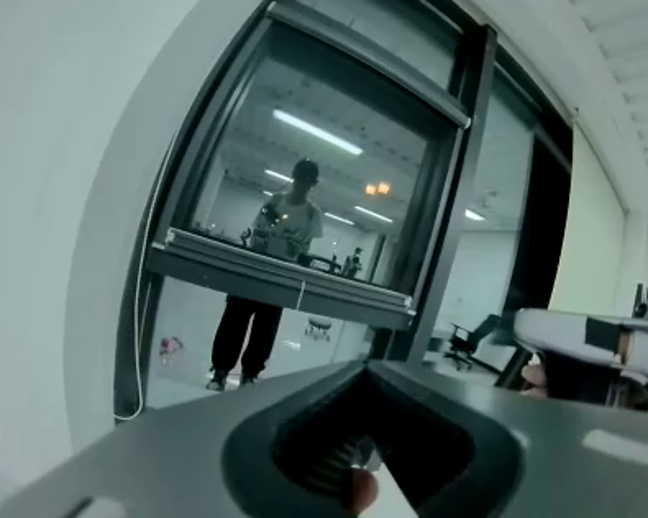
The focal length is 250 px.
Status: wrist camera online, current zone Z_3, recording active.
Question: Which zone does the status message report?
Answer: The status message reports zone Z_3.

Question: which of pixel (432, 123) and pixel (276, 279) does the camera see from farther away
Answer: Pixel (432, 123)

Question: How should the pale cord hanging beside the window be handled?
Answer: Gently, without yanking or snagging it.

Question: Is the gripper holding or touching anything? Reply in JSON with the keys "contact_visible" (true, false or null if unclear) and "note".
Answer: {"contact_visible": null, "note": "A fingertip shows in the dark opening at the bottom of the view, but it is unclear whether the gripper is holding anything."}

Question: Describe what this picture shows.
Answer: A wide-angle view from a gripper shows a dark-framed window in a white room, with a person, ceiling lights and an office chair visible in the glass.

Question: What depth would a depth sensor at the camera report for pixel (353, 305)?
Answer: Roughly 27.6 inches

